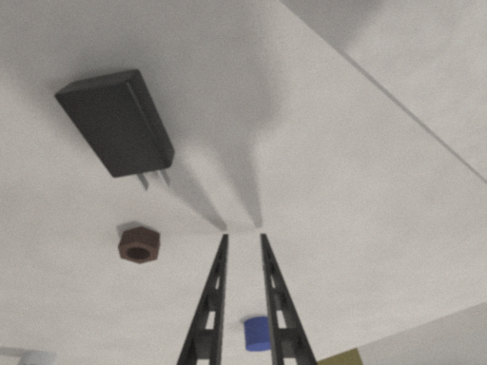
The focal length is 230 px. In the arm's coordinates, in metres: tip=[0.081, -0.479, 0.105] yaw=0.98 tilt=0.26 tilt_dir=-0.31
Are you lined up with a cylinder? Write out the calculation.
Cylinder: at (257, 334)
Going straight down, the gripper lands at: (243, 229)
Error right in the picture ≈ 0.014 m
Error up in the picture ≈ -0.193 m
Picture right, in the arm's axes = (cos(yaw), sin(yaw)) = (cos(0.98), sin(0.98)) = (0.557, 0.830)
Picture up, in the arm's axes = (-sin(yaw), cos(yaw)) = (-0.830, 0.557)
Move = error right * picture right + error up * picture up = 0.014 * (0.557, 0.830) + (-0.193) * (-0.830, 0.557) = (0.168, -0.096) m
New position = tip + move = (0.081, -0.479) + (0.168, -0.096) = (0.249, -0.575) m
Length of the move = sqrt(0.168^2 + (-0.096)^2) = 0.193 m
Lined up (within 0.02 m)? 0.193 >= 0.02, so no
